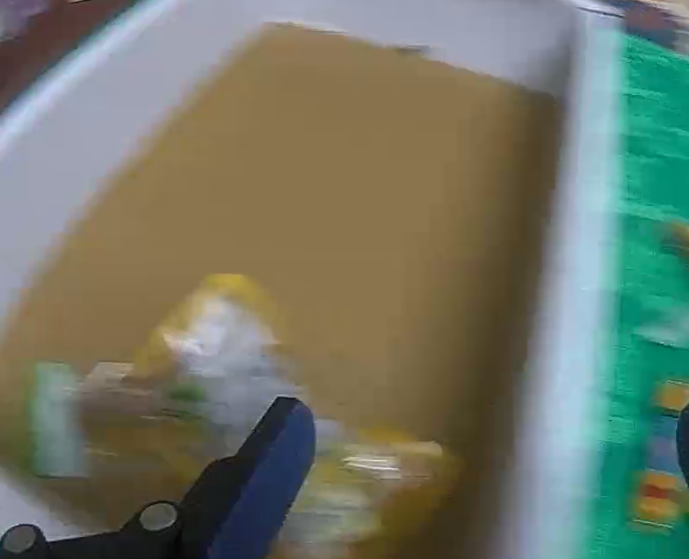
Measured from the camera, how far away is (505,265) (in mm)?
331

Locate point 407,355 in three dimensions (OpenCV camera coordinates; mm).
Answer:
(33, 41, 291)

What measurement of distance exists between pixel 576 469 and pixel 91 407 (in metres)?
0.226

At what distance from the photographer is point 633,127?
1.440 feet

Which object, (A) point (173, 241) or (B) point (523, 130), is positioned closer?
(A) point (173, 241)

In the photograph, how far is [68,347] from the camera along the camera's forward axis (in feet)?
0.926

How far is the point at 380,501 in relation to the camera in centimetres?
22.9

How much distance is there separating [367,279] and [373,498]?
13.3 cm

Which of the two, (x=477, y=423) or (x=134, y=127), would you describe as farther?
(x=134, y=127)

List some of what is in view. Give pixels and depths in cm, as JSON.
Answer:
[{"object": "box", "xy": [576, 184], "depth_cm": 24.1}]

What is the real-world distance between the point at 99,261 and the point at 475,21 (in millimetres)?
352

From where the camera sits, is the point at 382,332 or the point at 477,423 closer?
the point at 477,423

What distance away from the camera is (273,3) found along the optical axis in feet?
1.532

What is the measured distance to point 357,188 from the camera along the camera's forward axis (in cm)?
36.3

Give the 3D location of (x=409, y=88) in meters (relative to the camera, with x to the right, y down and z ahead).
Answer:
(0.049, -0.161, 0.435)

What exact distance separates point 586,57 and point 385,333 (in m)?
0.231

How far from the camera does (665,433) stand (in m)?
0.268

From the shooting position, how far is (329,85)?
0.431m
